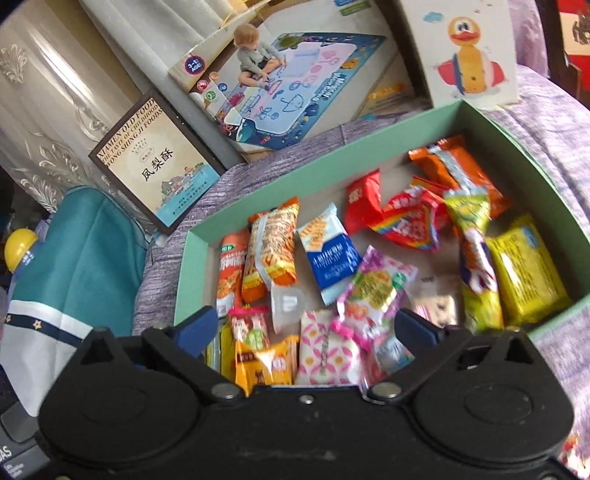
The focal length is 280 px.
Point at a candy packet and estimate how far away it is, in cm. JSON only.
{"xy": [332, 255], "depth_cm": 26.0}
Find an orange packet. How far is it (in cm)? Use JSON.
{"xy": [234, 244], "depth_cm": 35.2}
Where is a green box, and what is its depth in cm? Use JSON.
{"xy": [318, 182], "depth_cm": 31.1}
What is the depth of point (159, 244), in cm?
48.9
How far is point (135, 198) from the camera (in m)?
0.428
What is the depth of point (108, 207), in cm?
45.8
